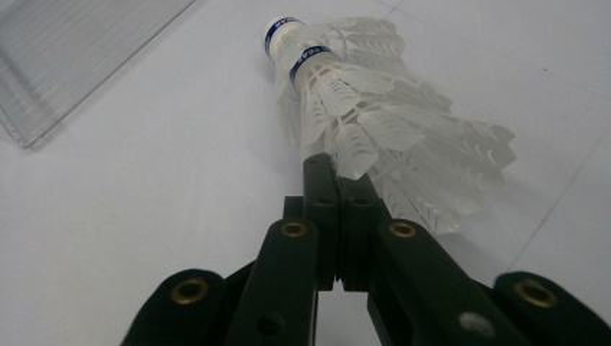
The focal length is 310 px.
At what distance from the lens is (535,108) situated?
0.145m

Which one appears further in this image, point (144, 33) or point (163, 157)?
point (144, 33)

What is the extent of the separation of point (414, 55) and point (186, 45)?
0.144 metres

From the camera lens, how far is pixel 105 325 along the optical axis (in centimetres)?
14.7

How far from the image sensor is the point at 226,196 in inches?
6.27

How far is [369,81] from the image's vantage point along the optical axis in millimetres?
118

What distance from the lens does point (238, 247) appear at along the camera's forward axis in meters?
0.148

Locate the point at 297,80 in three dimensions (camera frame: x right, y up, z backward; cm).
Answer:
(-0.3, 4.0, -13.7)

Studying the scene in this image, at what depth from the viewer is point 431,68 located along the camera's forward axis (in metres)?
0.164

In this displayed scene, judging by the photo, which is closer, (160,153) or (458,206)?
(458,206)

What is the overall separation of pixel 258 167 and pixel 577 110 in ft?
0.494

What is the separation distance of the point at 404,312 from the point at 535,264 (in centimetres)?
9.3

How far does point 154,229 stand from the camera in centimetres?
16.1

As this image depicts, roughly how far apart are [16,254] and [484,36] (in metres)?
0.281

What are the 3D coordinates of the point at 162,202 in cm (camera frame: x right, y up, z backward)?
(-7.6, -1.6, -16.6)

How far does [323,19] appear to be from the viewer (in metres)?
0.192

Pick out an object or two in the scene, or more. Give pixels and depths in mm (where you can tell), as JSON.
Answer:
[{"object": "shuttlecock", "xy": [375, 114], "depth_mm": 103}, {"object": "white table", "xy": [144, 216], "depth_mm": 165}, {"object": "clear ribbed tray", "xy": [65, 49]}]
